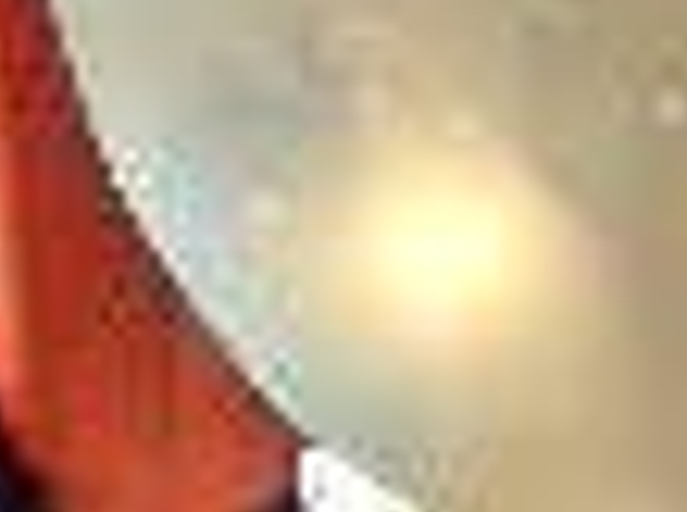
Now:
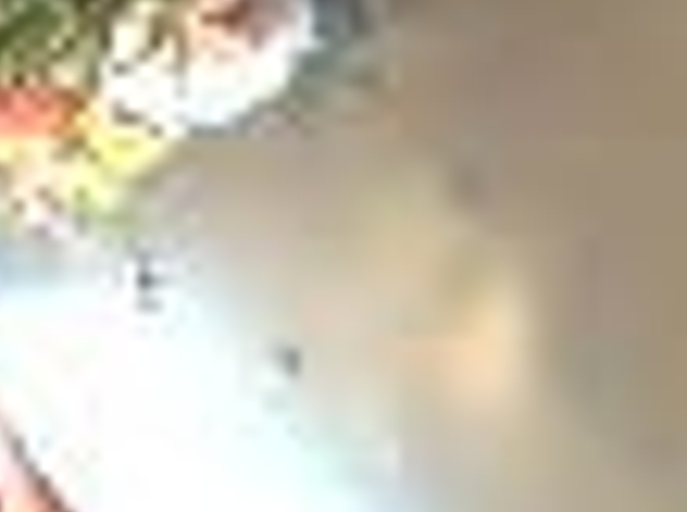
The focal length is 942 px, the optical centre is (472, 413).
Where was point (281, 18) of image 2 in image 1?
out of view
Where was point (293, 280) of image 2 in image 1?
out of view
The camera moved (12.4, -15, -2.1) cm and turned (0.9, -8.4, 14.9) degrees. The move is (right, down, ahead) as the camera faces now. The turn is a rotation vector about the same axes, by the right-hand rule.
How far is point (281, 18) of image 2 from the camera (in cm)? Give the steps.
Same point in image 1: out of view, so can't triangulate
Depth by eye ~ 24.9 cm
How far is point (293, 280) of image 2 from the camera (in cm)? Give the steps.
Same point in image 1: out of view, so can't triangulate
Depth by eye ~ 34.8 cm
